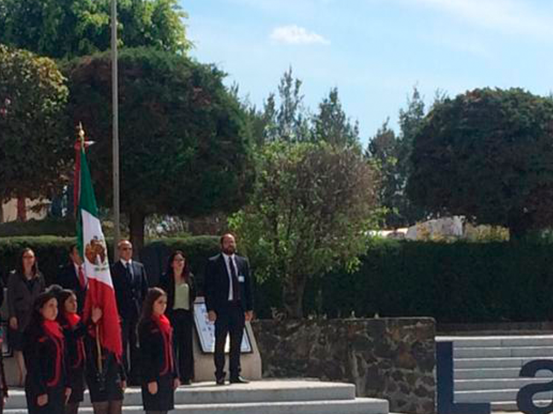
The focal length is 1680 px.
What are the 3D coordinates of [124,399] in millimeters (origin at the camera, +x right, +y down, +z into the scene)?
(-1735, 2190, 19012)

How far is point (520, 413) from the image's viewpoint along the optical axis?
23509 mm

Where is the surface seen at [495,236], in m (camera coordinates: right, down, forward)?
(5.20, 0.70, 39.83)

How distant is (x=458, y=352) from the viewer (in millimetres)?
26110

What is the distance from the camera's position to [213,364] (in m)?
21.9

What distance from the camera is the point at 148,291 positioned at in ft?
49.8

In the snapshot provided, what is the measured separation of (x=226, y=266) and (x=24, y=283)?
9.61 feet

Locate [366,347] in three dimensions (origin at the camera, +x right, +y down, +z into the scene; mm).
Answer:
(1280, 1997, 23810)

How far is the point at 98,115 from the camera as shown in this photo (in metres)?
31.6

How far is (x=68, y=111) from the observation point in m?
31.8

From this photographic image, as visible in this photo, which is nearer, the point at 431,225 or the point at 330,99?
the point at 431,225

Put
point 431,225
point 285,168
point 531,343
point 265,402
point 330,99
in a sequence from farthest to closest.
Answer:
point 330,99 → point 431,225 → point 285,168 → point 531,343 → point 265,402

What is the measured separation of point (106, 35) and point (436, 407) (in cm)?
3251

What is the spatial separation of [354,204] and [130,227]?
4811mm

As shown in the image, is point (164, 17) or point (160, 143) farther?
point (164, 17)

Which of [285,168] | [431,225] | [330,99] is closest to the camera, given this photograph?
[285,168]

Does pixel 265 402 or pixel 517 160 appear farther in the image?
pixel 517 160

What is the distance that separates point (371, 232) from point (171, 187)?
4961 mm

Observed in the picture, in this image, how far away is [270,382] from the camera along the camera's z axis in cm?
2167

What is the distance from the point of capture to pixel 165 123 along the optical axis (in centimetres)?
3109

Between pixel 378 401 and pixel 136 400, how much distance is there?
299 centimetres

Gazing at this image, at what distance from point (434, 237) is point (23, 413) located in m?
23.0

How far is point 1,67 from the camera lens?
99.2 feet
